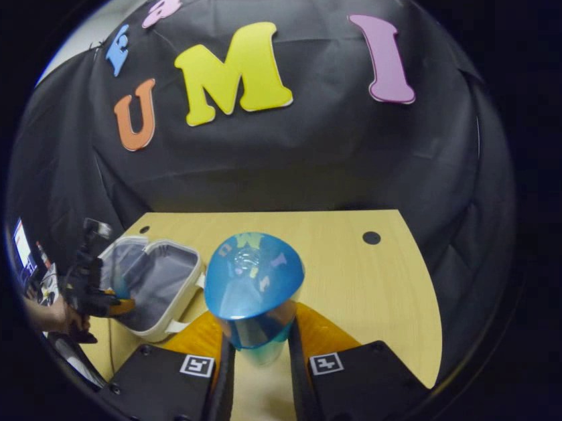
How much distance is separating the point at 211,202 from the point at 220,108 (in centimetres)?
41.1

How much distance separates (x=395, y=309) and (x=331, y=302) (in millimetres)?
144

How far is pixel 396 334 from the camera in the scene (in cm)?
31.5

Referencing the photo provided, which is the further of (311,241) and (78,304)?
(311,241)

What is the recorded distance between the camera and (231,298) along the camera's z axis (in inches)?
2.72

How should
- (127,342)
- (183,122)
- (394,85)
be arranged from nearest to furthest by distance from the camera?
(127,342) → (394,85) → (183,122)

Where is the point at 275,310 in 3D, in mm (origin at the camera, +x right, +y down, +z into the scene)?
(-1, 39, 70)

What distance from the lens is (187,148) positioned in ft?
2.370

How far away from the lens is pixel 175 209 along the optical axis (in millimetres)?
886

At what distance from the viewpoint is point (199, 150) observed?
0.719 m

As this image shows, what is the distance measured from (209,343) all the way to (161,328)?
1.230 ft

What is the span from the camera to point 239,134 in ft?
2.157

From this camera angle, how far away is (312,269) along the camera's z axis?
1.710ft

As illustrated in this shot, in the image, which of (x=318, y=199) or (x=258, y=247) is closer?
(x=258, y=247)

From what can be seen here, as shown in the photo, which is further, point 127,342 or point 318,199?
point 318,199

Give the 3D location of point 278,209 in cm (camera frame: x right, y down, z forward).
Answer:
(-0.9, -0.7, 80.2)

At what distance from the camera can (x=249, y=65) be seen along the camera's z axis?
0.528 meters

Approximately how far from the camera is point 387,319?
353mm

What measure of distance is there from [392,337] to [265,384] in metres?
0.256

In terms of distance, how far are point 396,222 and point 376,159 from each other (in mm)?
231

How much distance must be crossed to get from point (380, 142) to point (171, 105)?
0.714m

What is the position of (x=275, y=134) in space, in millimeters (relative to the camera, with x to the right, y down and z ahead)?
(-11, -263, 640)

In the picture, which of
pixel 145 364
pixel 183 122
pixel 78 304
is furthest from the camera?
pixel 183 122
